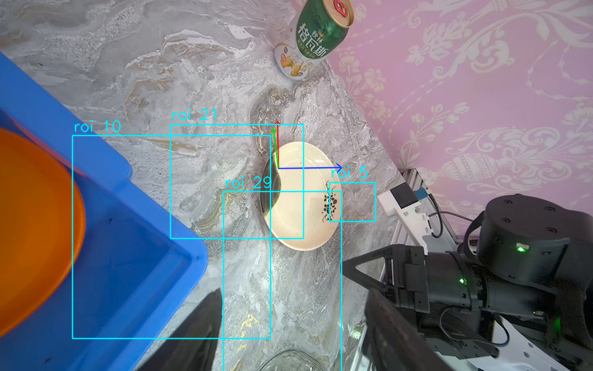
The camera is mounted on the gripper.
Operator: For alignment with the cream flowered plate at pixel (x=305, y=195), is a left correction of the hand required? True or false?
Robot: false
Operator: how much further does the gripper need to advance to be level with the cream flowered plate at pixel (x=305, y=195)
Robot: 0.225 m
